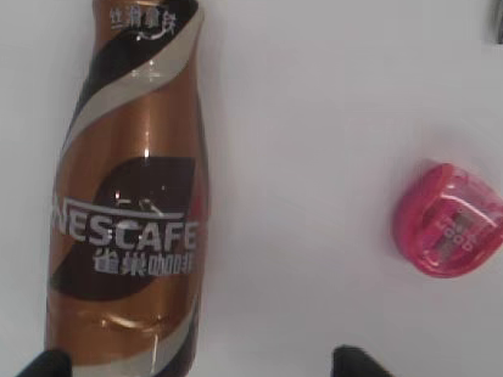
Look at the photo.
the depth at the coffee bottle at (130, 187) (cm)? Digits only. 18.9
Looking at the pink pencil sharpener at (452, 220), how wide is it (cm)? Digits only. 4.0
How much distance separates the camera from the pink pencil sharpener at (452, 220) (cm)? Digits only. 22.8
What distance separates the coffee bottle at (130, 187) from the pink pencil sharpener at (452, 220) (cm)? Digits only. 12.4
